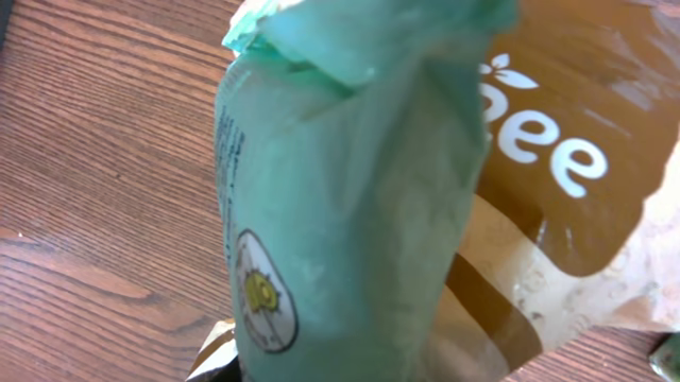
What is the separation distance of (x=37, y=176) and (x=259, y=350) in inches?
10.02

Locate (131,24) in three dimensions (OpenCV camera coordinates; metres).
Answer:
(-0.129, -0.103, 0.210)

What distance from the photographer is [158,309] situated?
8.87 inches

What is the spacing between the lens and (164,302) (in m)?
0.22

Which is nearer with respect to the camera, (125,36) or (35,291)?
(125,36)

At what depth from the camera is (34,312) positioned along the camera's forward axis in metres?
0.24

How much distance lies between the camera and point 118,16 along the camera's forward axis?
211mm

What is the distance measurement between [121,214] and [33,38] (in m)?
0.13

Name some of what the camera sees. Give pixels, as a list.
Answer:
- snack packet (351, 212)

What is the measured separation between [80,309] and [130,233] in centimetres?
6.9

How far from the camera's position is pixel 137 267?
22.5 cm

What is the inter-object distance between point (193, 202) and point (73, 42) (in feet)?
0.42

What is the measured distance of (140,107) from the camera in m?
0.21

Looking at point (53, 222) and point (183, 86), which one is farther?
point (53, 222)

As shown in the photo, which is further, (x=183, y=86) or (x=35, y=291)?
(x=35, y=291)

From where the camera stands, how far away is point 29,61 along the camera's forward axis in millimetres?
222

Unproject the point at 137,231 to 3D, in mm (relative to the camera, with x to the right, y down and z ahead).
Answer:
(-132, 26, 222)

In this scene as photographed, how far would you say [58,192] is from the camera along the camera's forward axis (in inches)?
8.99
